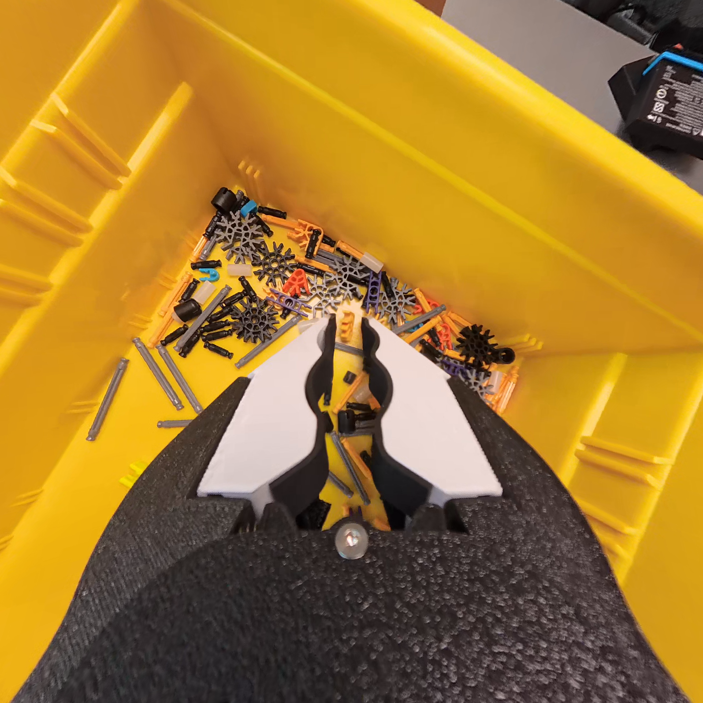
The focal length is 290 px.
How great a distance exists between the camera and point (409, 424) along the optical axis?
80mm

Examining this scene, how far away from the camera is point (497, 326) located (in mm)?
152

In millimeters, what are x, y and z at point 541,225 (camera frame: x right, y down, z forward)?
(56, -37, 86)

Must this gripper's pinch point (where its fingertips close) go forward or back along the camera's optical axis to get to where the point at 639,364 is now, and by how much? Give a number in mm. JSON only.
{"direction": "back", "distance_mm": 41}

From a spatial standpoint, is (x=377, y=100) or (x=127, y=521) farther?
(x=377, y=100)

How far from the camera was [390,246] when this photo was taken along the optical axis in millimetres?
136

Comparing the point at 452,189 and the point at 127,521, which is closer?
the point at 127,521

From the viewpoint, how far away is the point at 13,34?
65mm

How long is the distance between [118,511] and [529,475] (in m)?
0.088

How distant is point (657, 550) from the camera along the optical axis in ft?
0.273

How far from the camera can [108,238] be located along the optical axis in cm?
10.8

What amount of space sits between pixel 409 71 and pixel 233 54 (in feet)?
0.187

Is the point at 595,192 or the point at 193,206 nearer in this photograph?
the point at 595,192

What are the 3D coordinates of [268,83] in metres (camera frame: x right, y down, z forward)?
(-0.025, -0.082, 0.090)

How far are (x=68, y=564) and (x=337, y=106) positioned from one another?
221 mm

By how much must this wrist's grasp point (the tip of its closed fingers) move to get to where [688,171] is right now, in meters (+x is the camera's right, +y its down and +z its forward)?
(0.211, -0.098, 0.032)

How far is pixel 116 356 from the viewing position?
0.141 meters

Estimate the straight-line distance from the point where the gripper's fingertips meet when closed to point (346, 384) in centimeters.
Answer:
3.2

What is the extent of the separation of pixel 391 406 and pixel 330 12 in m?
0.094

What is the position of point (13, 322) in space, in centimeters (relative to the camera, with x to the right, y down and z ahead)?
(-10.9, -0.9, 9.5)

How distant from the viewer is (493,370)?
15.9 cm

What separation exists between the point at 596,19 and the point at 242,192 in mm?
251

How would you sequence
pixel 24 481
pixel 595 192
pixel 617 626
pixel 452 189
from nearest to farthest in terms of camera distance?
pixel 617 626
pixel 595 192
pixel 452 189
pixel 24 481

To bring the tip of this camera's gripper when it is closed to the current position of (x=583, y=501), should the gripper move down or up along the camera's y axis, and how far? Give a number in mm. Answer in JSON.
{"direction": "down", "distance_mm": 68}

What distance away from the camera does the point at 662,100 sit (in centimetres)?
16.3

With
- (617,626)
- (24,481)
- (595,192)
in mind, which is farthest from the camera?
(24,481)

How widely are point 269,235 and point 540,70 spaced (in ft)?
0.630
